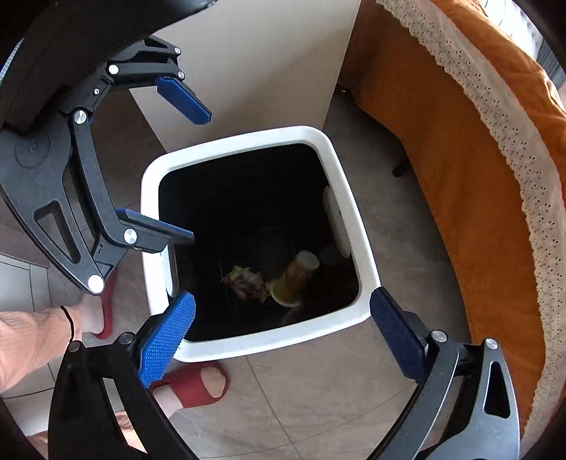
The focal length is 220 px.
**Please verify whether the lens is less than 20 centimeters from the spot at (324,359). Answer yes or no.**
no

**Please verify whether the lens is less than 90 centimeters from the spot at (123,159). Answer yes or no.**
yes

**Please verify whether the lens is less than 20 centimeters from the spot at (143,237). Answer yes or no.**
yes

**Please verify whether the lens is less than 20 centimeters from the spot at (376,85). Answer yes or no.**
no

